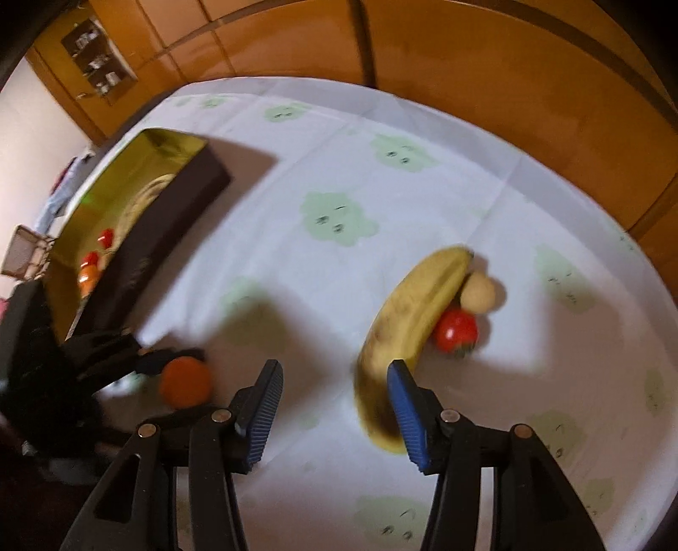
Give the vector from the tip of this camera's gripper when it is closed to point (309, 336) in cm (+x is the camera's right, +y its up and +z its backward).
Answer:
(-1.7, 1.0, -4.1)

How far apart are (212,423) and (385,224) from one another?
0.556ft

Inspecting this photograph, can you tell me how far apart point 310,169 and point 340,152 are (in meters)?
0.035

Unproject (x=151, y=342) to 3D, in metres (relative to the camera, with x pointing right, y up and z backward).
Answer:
(-0.162, -0.042, -0.189)

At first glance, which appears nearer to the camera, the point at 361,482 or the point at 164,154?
the point at 361,482

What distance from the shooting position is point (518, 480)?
4.2 cm

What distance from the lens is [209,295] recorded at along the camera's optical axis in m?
0.195

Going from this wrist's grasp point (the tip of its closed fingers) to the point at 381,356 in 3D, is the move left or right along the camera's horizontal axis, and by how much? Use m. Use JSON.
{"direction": "right", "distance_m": 0.024}

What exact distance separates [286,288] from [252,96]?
1.172ft

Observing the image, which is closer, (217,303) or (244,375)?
(244,375)

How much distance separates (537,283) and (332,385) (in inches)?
6.47

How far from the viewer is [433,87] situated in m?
0.216

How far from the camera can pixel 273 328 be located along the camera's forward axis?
17.6 centimetres

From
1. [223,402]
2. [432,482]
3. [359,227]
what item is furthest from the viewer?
[359,227]

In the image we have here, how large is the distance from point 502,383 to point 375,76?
0.378 meters

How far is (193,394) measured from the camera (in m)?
0.141

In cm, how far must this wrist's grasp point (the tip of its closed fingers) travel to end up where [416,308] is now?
5.2

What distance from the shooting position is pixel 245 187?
22.9cm

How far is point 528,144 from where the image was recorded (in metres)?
0.186

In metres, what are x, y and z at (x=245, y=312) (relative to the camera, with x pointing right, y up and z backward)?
(-0.064, -0.012, -0.184)

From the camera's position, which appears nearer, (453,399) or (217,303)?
(453,399)

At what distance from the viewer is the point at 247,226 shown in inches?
8.31

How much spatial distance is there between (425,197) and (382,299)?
0.093 meters

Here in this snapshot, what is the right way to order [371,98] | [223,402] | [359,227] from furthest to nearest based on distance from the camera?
[371,98] → [359,227] → [223,402]

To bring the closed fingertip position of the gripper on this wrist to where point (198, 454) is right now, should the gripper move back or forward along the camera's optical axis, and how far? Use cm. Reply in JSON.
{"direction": "back", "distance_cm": 7.5}

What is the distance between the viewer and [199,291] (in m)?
0.197

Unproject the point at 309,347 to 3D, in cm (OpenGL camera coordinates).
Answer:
(-1.6, -3.4, -16.8)
